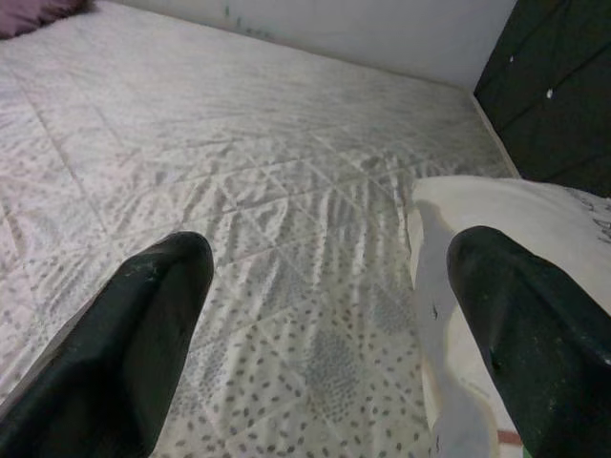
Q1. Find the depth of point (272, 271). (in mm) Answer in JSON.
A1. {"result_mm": 536}

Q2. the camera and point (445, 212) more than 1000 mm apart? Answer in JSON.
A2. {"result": false}

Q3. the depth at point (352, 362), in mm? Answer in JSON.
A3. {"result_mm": 461}

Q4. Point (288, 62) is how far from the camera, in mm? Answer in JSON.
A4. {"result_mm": 1160}

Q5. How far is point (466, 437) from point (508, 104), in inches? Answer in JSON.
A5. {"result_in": 37.1}

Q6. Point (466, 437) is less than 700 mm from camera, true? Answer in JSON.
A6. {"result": true}

